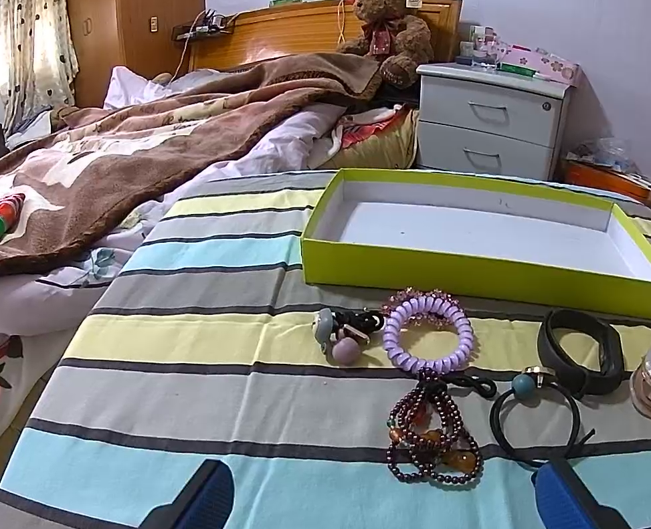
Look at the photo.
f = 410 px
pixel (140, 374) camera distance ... 223 mm
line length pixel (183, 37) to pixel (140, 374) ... 2229 mm
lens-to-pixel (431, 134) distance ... 1108 mm
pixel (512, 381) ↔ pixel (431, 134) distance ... 1034 mm
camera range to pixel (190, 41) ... 1931 mm
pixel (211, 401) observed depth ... 203 mm
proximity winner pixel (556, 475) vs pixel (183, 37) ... Pixel (556, 475)
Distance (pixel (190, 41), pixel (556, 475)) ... 2402 mm
